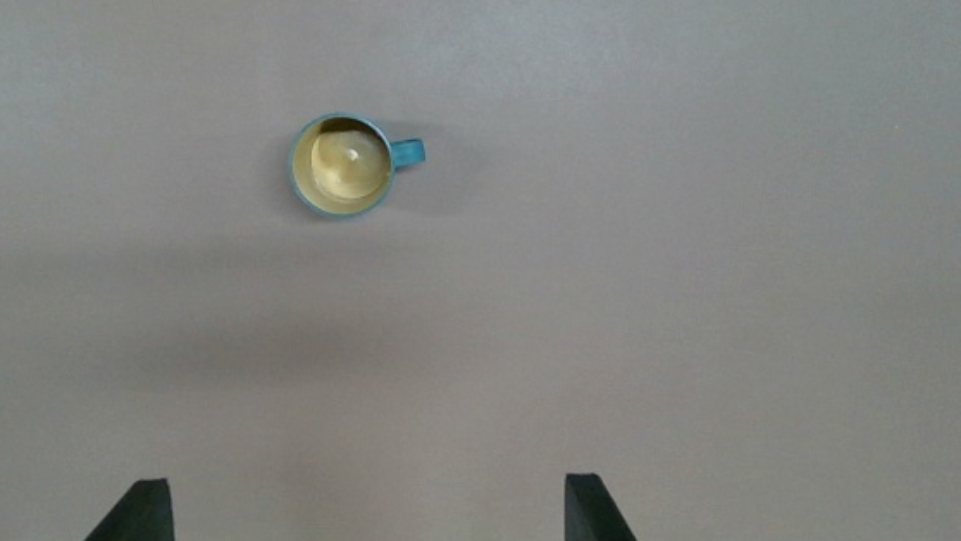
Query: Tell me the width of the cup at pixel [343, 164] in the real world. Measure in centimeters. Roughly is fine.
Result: 9 centimeters
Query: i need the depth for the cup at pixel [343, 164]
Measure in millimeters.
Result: 608 millimeters
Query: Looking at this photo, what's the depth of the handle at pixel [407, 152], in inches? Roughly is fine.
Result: 22 inches
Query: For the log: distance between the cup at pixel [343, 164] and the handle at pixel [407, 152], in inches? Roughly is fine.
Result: 3 inches
